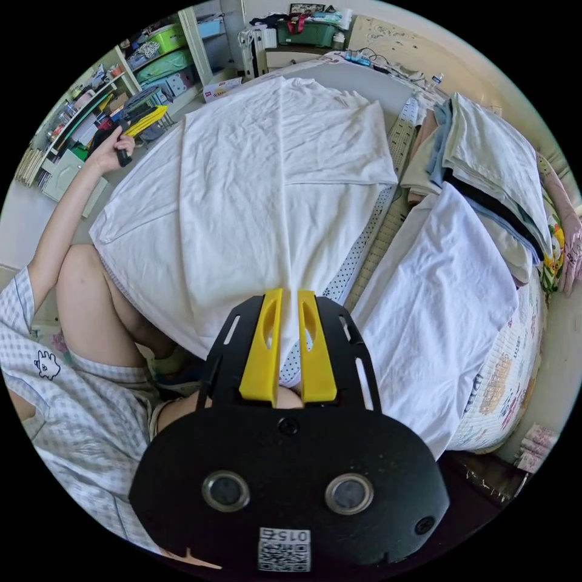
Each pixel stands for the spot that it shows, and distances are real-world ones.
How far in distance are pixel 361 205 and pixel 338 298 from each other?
0.157m

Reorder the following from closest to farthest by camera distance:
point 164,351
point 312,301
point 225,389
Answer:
1. point 225,389
2. point 312,301
3. point 164,351

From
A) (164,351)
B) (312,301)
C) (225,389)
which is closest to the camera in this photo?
(225,389)

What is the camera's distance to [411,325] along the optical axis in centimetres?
21.3

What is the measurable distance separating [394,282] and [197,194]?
1.147ft

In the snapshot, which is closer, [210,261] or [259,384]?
[259,384]

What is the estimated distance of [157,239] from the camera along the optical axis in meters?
0.237

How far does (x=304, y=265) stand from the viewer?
0.235 metres

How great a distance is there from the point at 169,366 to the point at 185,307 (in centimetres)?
49.4

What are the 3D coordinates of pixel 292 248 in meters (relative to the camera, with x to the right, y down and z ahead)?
(-0.001, -0.071, 0.235)

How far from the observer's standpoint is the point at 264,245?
23.7 centimetres

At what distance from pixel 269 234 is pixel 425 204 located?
238 mm

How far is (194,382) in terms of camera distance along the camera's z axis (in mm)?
489

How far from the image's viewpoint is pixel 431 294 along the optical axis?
207mm

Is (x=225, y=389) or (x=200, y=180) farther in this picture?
(x=200, y=180)

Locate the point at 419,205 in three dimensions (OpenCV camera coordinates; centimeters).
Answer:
(18.9, -14.0, 19.3)

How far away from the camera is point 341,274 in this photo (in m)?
0.250

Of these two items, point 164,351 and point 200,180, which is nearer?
point 200,180

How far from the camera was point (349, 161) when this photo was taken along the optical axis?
24.6 cm

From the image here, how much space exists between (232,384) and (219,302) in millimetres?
188

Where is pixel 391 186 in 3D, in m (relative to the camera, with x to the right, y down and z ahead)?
(0.192, -0.221, 0.263)

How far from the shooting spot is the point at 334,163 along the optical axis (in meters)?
0.248

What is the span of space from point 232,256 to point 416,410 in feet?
1.234
